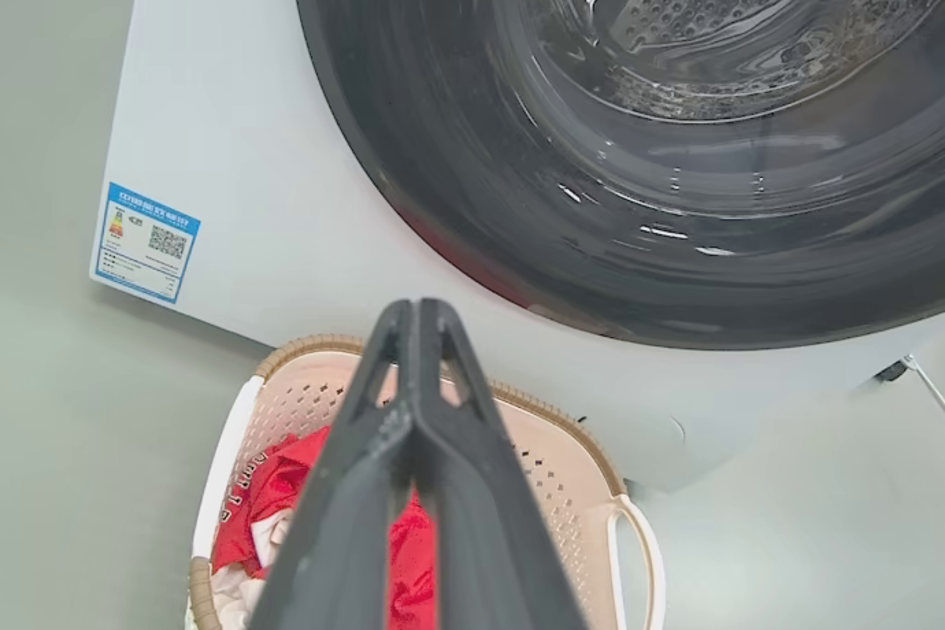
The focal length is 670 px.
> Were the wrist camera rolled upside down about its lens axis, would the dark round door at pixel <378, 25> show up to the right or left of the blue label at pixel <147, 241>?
Left.
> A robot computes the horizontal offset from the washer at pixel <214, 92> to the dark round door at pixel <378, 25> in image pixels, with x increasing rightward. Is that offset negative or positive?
Positive.
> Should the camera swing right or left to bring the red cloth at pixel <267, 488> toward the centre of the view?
Left.
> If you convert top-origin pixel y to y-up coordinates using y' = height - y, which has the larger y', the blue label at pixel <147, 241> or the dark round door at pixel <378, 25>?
The dark round door.
